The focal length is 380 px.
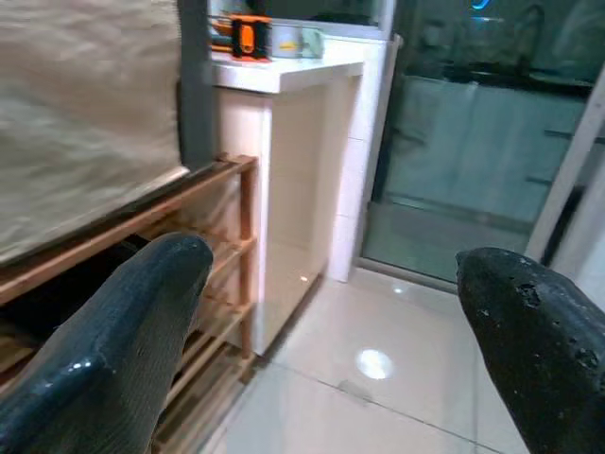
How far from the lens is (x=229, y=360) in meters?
0.919

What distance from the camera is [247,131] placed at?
2.411ft

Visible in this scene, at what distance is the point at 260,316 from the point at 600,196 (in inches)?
38.33

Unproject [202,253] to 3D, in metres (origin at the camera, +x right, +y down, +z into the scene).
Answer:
(-0.025, 0.008, 0.096)

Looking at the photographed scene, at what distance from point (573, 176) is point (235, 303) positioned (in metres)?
1.004

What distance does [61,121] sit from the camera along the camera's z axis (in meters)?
0.370

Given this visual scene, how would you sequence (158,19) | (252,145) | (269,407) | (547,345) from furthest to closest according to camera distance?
1. (269,407)
2. (252,145)
3. (158,19)
4. (547,345)

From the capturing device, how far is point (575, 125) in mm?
1100

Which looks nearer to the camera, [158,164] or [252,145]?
[158,164]

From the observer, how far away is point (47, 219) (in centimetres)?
37.9

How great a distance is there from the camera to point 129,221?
0.476 metres

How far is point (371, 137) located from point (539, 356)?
1178 millimetres

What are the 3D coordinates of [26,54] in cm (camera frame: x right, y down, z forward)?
(-23.8, -14.4, 32.7)

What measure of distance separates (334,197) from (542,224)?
653 millimetres

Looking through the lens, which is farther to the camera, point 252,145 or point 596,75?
point 596,75

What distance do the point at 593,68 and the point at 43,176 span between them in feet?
4.220

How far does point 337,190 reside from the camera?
1.272m

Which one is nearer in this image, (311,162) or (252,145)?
(252,145)

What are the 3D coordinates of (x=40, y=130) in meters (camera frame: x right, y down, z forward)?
(-0.245, -0.085, 0.353)

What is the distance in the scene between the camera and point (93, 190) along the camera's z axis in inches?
16.54

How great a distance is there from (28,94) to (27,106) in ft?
0.035

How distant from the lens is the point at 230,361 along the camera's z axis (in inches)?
36.20

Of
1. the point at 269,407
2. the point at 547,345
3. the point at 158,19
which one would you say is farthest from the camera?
the point at 269,407
